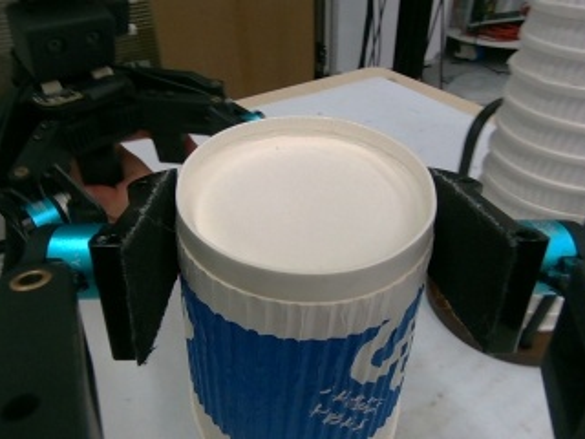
Is pixel column 373, row 30 nearer to the camera than pixel column 553, row 154, or the other way round? Answer: pixel column 553, row 154
Is pixel column 567, row 379 nearer to the camera than pixel column 209, row 88, or the other way round? Answer: pixel column 567, row 379
Is pixel column 425, row 405 nearer to the camera than pixel column 271, row 178, or the other way round? Answer: pixel column 271, row 178
If I'm looking through this camera, how far away is pixel column 128, row 330? No need to be exact. Say it as you would aloud. Answer: eight centimetres
Give me the direct distance from pixel column 271, row 178 to pixel column 373, row 30. No need to be exact. Say it as you would aloud. Answer: one hundred thirty-three centimetres
what's the real distance pixel column 128, row 330 to pixel column 425, row 405
No need to be exact. Say it as you would aloud. Answer: twenty centimetres
